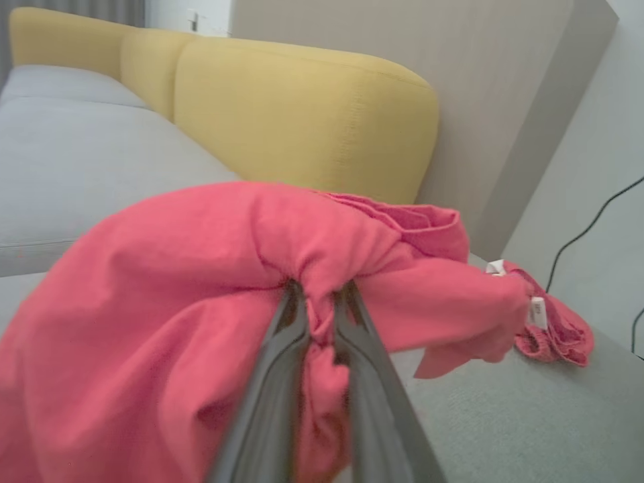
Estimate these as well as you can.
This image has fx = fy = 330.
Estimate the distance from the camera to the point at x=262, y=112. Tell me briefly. 0.829 m.
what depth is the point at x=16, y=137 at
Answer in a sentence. It's about 0.723 m away.
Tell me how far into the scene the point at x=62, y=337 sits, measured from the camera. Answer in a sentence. The point at x=62, y=337 sits about 0.087 m away.
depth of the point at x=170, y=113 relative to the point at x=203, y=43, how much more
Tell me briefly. By about 0.273 m.
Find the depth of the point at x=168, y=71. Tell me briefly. 1.424 m.
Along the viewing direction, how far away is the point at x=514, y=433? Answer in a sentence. I'd estimate 0.282 m.
